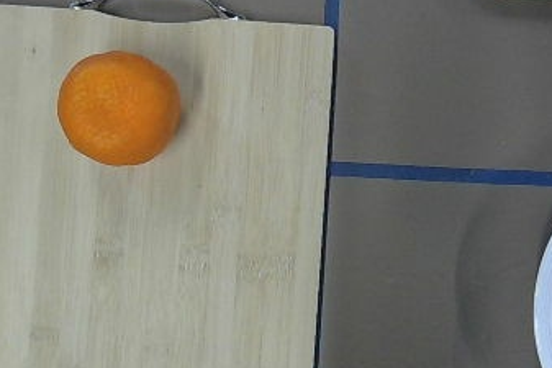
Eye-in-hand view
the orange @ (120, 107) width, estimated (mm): 73
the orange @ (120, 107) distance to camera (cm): 44.2
